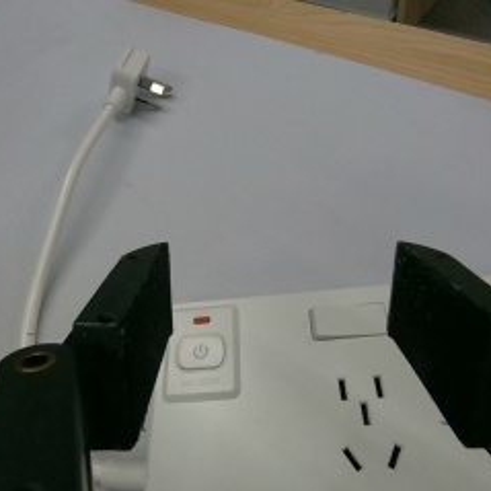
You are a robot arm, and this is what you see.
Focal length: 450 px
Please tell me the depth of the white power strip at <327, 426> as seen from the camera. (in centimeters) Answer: Maybe 15.4 centimeters.
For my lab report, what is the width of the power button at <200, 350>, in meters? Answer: Somewhere near 0.017 meters.
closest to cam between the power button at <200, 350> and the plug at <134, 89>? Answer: It looks like the power button is nearer.
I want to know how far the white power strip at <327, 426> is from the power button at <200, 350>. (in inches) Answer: Somewhere around 2.2 inches.
